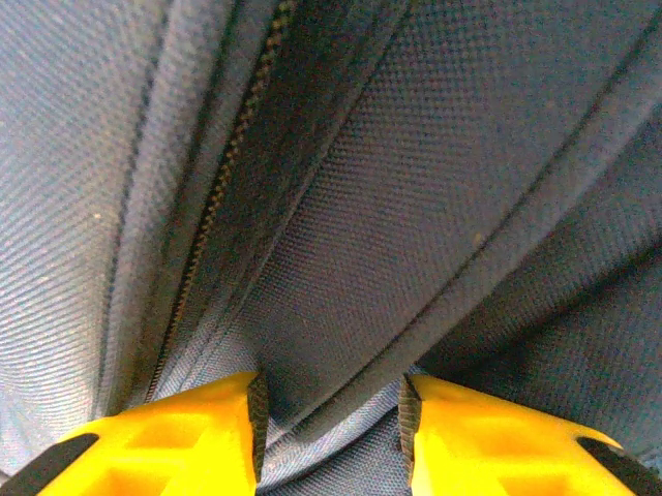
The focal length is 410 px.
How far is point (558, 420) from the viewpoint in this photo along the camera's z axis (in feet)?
0.23

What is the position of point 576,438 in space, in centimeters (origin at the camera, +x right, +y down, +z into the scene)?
(3.9, 3.0, 6.3)

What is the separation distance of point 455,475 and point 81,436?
0.190ft

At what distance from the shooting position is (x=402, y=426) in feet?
0.28

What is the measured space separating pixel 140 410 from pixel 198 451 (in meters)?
0.02

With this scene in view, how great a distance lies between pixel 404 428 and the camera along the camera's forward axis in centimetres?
8.5

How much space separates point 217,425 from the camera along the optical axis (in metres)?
0.07

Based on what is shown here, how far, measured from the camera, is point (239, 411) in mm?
74

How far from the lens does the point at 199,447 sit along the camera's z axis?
0.198ft

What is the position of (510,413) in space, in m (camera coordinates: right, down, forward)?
(0.032, 0.030, 0.071)

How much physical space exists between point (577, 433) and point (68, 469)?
7.7 centimetres

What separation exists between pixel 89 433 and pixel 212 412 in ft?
0.06

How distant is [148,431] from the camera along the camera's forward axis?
6.6cm

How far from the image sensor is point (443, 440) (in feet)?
0.21

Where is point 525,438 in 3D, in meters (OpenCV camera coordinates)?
(0.032, 0.031, 0.065)

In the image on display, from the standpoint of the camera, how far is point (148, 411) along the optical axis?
7.2 centimetres

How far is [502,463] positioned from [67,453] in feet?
0.21

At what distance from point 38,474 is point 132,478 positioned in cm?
1.2
